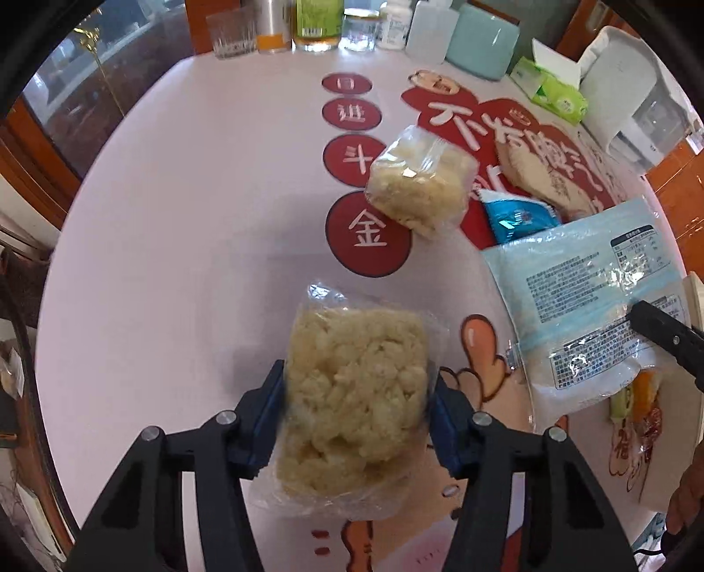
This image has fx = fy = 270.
Operator: Am I right that point (476, 237) is closer to the camera than point (131, 322), or not?
Robot: no
Operator: Let me know whether point (437, 327) is farther from the camera than 300 mm.
Robot: no
Operator: Give the 3D distance separating point (293, 213) and point (437, 327). No need to be exact.
Robot: 110 mm
